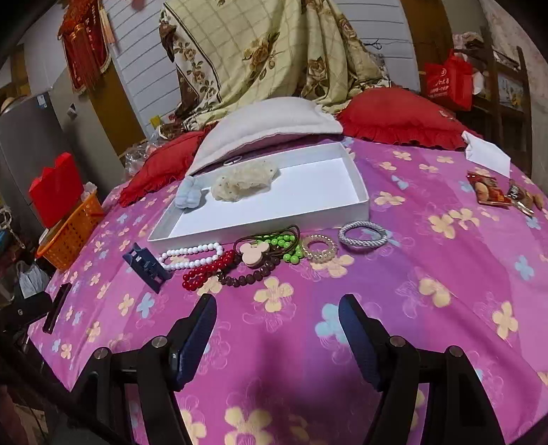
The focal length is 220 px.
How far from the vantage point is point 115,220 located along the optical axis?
1.790 ft

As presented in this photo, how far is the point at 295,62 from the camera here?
76.6 cm

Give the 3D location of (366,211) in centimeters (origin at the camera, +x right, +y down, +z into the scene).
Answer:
(11.0, -1.4, 24.4)

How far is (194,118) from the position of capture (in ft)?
3.067

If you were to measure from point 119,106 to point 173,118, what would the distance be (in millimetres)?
476

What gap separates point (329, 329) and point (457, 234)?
19.0cm

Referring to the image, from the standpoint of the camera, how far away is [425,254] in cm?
18.9

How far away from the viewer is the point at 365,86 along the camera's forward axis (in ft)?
2.787

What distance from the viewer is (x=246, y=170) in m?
0.386

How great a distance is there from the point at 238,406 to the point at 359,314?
135 millimetres

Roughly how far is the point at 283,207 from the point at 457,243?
0.805 feet

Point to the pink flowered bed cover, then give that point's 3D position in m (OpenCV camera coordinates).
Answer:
(431, 260), at (0.164, 0.035, 0.180)

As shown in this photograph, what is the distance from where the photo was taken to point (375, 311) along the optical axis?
0.164 m

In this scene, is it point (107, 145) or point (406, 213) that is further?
point (107, 145)

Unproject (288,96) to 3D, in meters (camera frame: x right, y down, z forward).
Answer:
(0.065, -0.586, 0.881)

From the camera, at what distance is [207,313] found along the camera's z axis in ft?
0.321

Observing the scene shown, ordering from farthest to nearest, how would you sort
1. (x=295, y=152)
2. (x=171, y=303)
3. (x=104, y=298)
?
(x=295, y=152) → (x=104, y=298) → (x=171, y=303)

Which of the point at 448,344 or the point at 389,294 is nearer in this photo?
the point at 448,344
